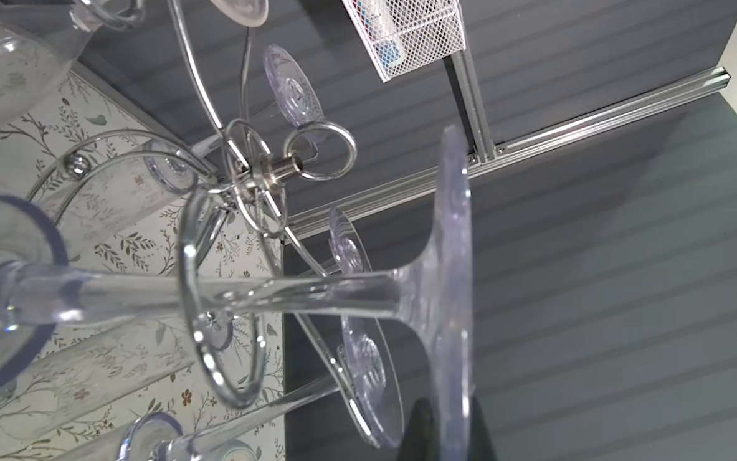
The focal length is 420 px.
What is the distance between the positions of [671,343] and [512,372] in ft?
0.83

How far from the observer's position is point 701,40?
63.3 centimetres

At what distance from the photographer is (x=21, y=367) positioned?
0.12 metres

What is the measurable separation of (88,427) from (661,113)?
0.96m

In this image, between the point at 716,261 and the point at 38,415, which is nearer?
the point at 38,415

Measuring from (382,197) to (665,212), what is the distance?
0.55 meters

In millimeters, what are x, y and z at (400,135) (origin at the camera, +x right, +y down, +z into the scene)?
(66, -168, 772)

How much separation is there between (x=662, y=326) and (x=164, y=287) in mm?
732

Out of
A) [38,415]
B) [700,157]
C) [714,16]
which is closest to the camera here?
[38,415]

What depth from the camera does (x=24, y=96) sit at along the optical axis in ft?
0.86

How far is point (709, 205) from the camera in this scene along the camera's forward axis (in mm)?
640

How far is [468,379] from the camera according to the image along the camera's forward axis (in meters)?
0.07

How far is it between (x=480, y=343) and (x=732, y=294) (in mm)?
415

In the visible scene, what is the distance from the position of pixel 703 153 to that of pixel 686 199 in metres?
0.10

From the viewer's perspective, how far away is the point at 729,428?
541 mm

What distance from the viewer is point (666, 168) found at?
2.270 ft

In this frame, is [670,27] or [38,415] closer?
[38,415]

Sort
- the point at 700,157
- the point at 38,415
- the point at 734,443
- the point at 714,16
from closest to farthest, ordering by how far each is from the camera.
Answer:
1. the point at 38,415
2. the point at 734,443
3. the point at 714,16
4. the point at 700,157

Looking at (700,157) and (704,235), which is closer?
(704,235)

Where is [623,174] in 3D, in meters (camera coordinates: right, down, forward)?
(0.491, -0.098, 0.723)

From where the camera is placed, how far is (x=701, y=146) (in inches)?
26.71

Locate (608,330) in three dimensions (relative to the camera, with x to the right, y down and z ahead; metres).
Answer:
(0.399, 0.155, 0.649)

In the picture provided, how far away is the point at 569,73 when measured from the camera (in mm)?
673
